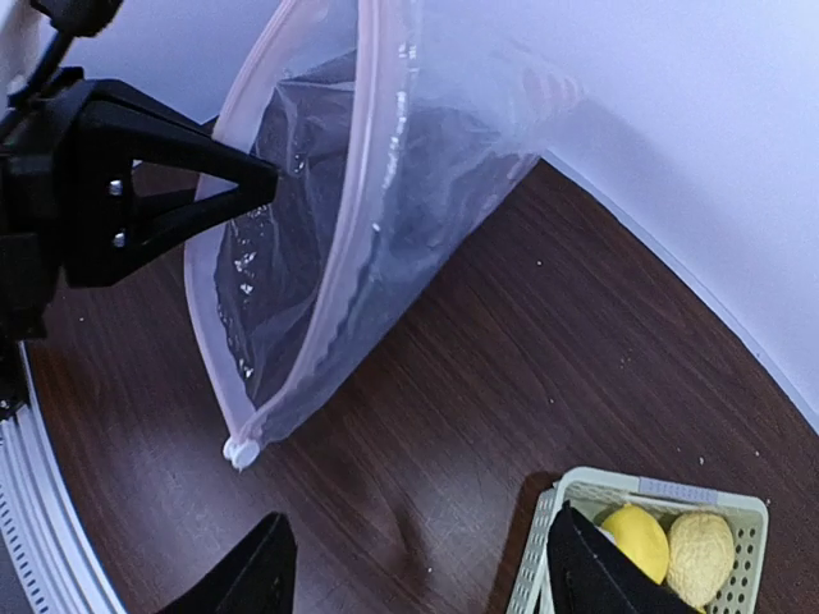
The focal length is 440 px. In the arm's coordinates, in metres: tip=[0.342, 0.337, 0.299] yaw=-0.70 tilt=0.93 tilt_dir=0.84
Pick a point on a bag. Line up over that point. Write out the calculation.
Bag: pixel (399, 114)
Spot straight below the gripper: (411, 532)
Gap right in the image ≈ -0.005 m
Gap up in the image ≈ 0.105 m
Image right, in the arm's axes = (cos(yaw), sin(yaw)) = (cos(-0.70), sin(-0.70)) = (0.765, -0.644)
Image up, in the arm's axes = (-sin(yaw), cos(yaw)) = (0.644, 0.765)
Move = gap right × image right + gap up × image up = -0.005 × (0.765, -0.644) + 0.105 × (0.644, 0.765) = (0.064, 0.084) m
Target = tip + move = (0.342, 0.337) + (0.064, 0.084) = (0.406, 0.421) m
Distance to move = √(0.064² + 0.084²) = 0.106 m
Lined up before the move (within 0.02 m)? 0.106 ≥ 0.02, so no
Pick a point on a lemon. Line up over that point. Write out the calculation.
Lemon: pixel (637, 534)
Spot straight below the gripper: (411, 532)
Gap right in the image ≈ 0.182 m
Gap up in the image ≈ -0.019 m
Image right, in the arm's axes = (cos(yaw), sin(yaw)) = (cos(-0.70), sin(-0.70)) = (0.765, -0.644)
Image up, in the arm's axes = (-sin(yaw), cos(yaw)) = (0.644, 0.765)
Move = gap right × image right + gap up × image up = 0.182 × (0.765, -0.644) + (-0.019) × (0.644, 0.765) = (0.127, -0.132) m
Target = tip + move = (0.342, 0.337) + (0.127, -0.132) = (0.469, 0.205) m
Distance to move = √(0.127² + (-0.132)²) = 0.183 m
Lined up before the move (within 0.02 m)? 0.183 ≥ 0.02, so no
